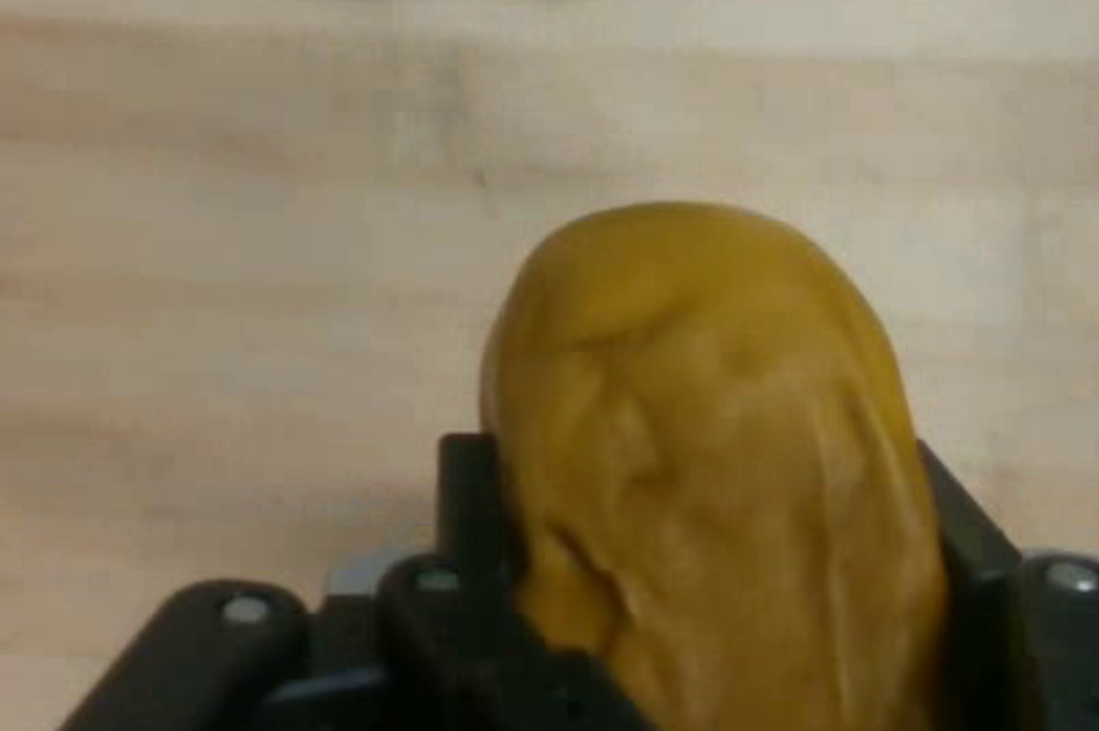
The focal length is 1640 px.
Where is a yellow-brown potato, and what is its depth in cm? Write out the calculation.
Pixel: (718, 481)
Opposite edges: (524, 544), (919, 459)
Size in pixels = sqrt((919 - 524)^2 + (544 - 459)^2) = 404 px
Physical size: about 3.7 cm
Depth = focal length * physical size / size in pixels = 1640 * 3.7 / 404 = 15.0 cm
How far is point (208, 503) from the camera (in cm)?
27.2
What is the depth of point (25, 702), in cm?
26.5
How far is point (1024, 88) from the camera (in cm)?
28.7
